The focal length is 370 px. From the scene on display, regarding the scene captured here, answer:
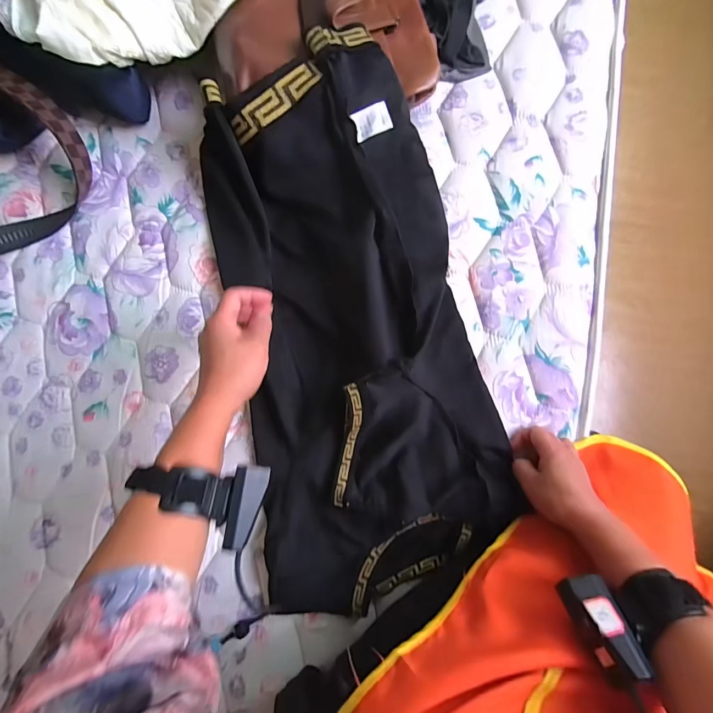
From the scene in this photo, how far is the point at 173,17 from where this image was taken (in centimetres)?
44.6

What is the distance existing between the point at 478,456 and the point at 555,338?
0.175m

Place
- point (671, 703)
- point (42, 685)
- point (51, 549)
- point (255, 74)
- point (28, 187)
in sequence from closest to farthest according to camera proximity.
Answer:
point (42, 685) → point (671, 703) → point (255, 74) → point (51, 549) → point (28, 187)

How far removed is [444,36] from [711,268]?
2.958 feet

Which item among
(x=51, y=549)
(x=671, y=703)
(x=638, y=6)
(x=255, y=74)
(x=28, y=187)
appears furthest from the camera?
(x=638, y=6)

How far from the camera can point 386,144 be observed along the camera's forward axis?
0.438m

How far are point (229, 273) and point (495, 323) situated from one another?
34.5cm

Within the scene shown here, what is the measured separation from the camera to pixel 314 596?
0.425 meters

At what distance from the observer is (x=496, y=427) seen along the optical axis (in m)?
0.446

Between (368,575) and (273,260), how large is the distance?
0.404 metres

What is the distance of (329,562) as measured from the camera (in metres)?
0.436

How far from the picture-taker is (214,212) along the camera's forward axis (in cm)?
48.9

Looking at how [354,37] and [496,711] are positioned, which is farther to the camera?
[354,37]

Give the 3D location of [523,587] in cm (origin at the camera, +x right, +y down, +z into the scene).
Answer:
(15.2, 21.1, 34.1)

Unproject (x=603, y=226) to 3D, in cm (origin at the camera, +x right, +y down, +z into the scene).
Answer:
(31.8, -16.8, 48.1)

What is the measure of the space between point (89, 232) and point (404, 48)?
0.477 meters

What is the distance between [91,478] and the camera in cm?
47.2

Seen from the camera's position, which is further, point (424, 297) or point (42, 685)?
point (424, 297)

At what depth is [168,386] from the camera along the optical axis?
480 millimetres

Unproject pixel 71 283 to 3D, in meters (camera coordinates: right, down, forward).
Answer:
(-0.391, -0.100, 0.512)

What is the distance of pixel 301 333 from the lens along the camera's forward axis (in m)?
0.465

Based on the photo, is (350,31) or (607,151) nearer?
(350,31)

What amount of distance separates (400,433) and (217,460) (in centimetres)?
20.8
